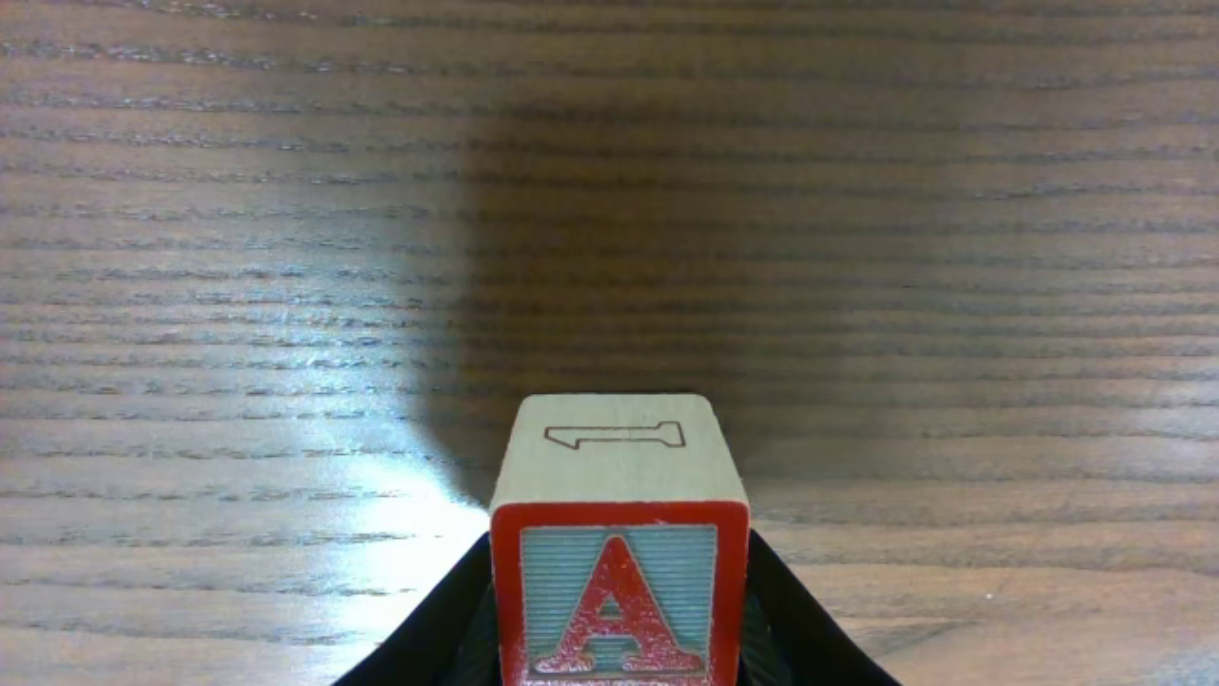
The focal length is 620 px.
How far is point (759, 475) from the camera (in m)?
0.105
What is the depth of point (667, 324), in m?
0.094
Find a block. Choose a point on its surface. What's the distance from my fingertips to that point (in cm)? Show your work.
Where the fingertips would meet: at (608, 562), depth ≈ 9.5 cm
Block: at (619, 505), depth ≈ 7.3 cm
Ahead = object depth - fingertip depth = 7.3 - 9.5 = -2.2 cm
Right of the fingertips ≈ 0.2 cm
Down from the fingertips ≈ -1.5 cm
Straight-line distance = √(ahead² + right² + down²) = √((-2.2)² + 0.2² + (-1.5)²) = 2.7 cm
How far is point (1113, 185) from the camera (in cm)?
9.3
